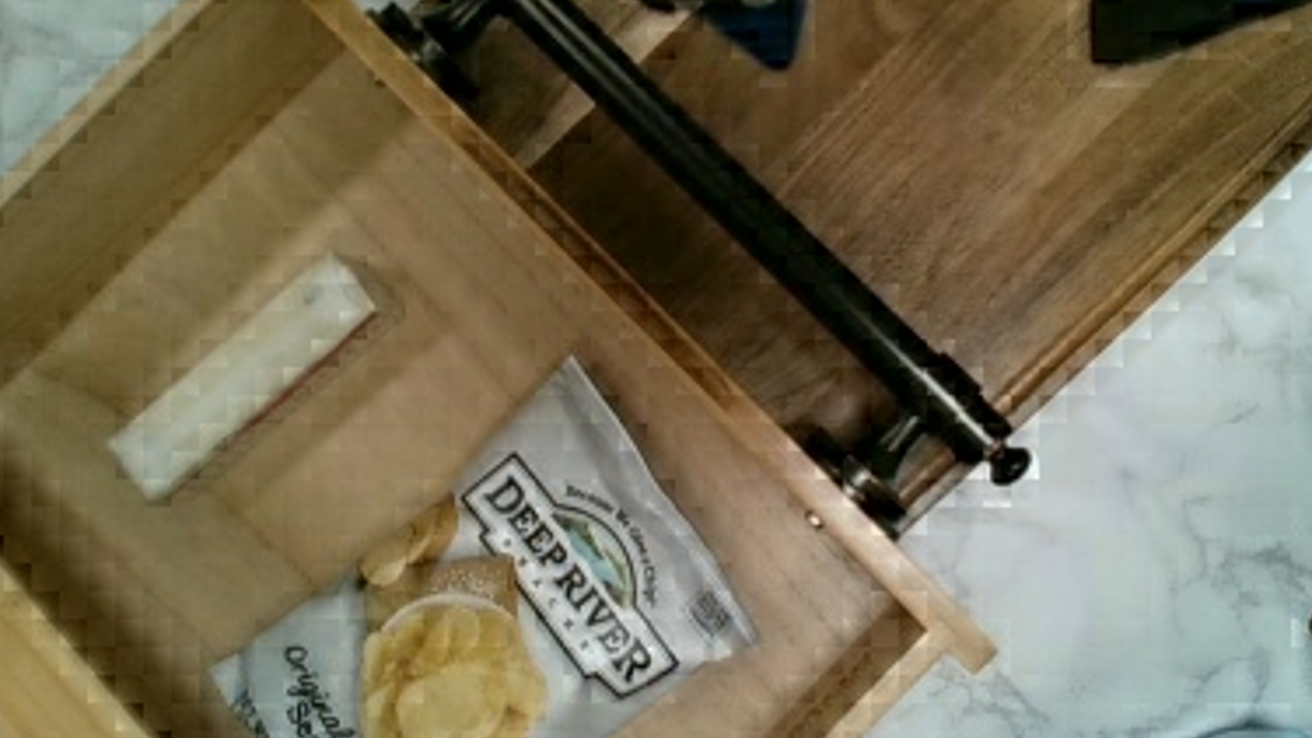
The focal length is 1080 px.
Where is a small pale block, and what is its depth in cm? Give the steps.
Location: (239, 379)
Endpoints: (128, 475), (355, 277)
Size in the image = √((355 - 128)² + (475 - 277)²) = 301 px
True size ≈ 11.5 cm
Depth = focal length × true size / size in the image = 1080 × 11.5 / 301 = 41.3 cm
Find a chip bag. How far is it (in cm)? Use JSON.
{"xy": [502, 617], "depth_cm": 40.1}
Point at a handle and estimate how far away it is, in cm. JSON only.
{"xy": [729, 197], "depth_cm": 38.8}
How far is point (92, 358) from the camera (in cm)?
45.9
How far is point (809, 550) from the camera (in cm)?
43.1
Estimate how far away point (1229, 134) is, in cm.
44.4
